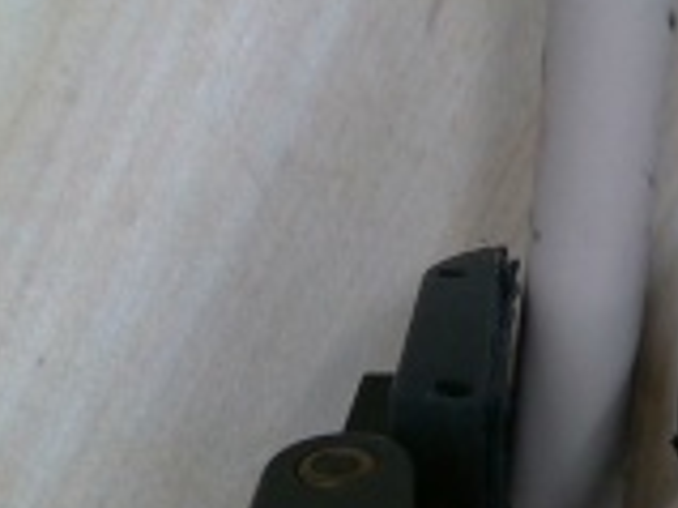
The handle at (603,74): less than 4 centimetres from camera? No
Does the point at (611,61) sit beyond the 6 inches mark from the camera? No
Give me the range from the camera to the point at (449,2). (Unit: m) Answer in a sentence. From where the picture was taken, the point at (449,2) is about 0.121 metres away.
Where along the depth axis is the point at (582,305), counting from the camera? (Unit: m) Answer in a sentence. The distance between the lens and the point at (582,305) is 0.089 metres.
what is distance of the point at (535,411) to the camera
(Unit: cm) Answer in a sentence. The point at (535,411) is at a depth of 9.1 centimetres.
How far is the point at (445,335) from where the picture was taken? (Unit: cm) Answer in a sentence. The camera is separated from the point at (445,335) by 8.4 centimetres.
